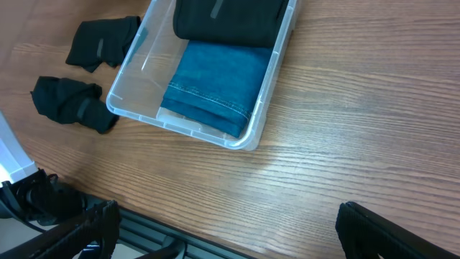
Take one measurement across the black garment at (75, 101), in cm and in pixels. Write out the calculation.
Physical span ≈ 10.6 cm
Edge pixels: (70, 123), (80, 82)
Span in pixels = √((80 - 70)² + (123 - 82)²) = 42 px
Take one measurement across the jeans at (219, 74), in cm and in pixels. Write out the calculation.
Physical span ≈ 15.8 cm
Edge pixels: (200, 122), (232, 46)
Span in pixels = √((232 - 200)² + (122 - 46)²) = 82 px
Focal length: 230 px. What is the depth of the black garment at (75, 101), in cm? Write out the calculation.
Depth = focal length × physical span / span in pixels = 230 × 10.6 / 42 = 58.0 cm
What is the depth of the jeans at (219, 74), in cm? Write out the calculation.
Depth = focal length × physical span / span in pixels = 230 × 15.8 / 82 = 44.3 cm
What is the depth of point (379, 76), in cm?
41.9
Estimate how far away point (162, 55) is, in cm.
50.1
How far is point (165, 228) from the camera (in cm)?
45.5
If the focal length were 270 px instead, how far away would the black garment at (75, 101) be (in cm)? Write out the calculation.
Depth = focal length × physical span / span in pixels = 270 × 10.6 / 42 = 68.1 cm
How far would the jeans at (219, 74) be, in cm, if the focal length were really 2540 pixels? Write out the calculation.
Depth = focal length × physical span / span in pixels = 2540 × 15.8 / 82 = 489.4 cm
